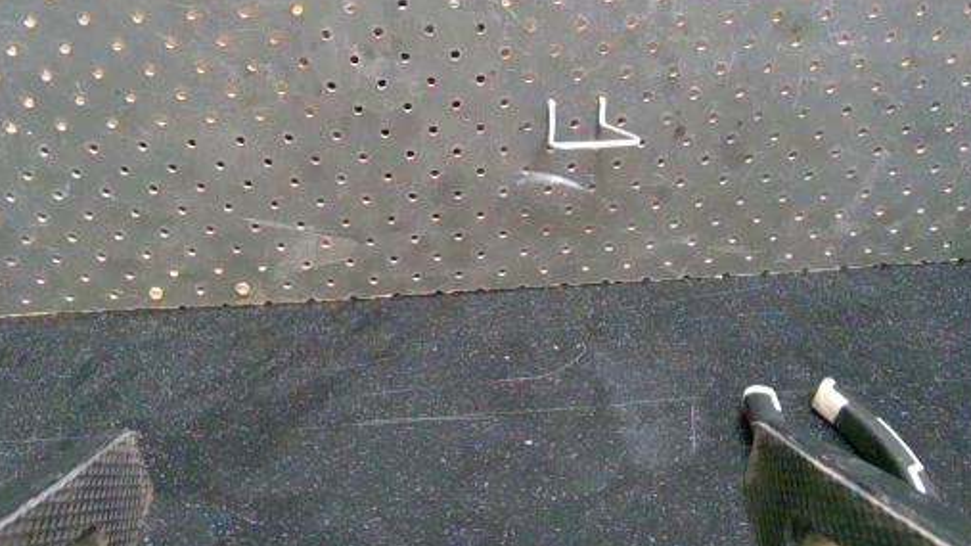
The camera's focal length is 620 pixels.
> Camera view: the pegboard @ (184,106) left or right of the gripper?
[A] left
[B] right
A
